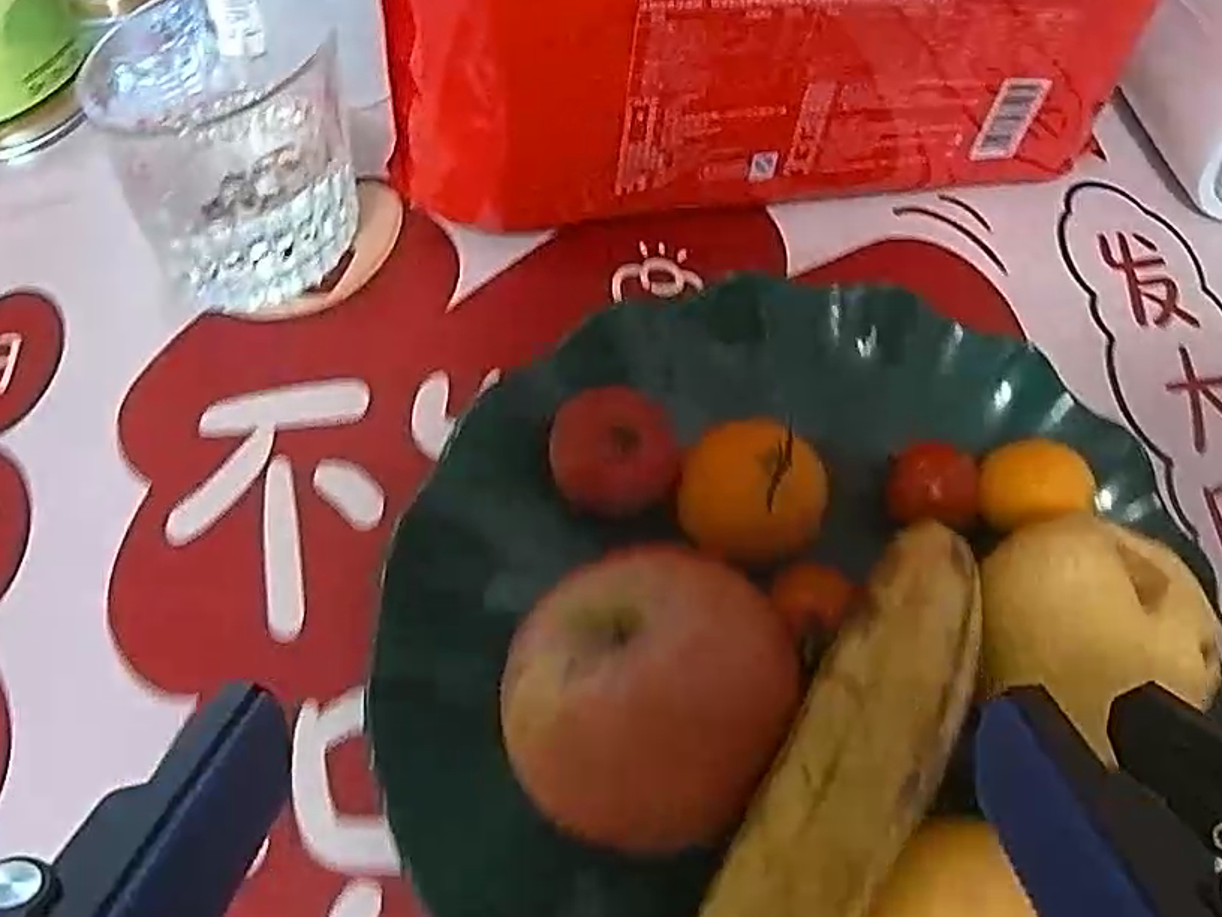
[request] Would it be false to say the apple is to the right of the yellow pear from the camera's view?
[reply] Yes
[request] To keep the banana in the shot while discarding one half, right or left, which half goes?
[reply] Left
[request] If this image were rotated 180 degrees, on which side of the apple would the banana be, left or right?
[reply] Left
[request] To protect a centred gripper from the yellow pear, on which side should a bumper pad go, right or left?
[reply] Right
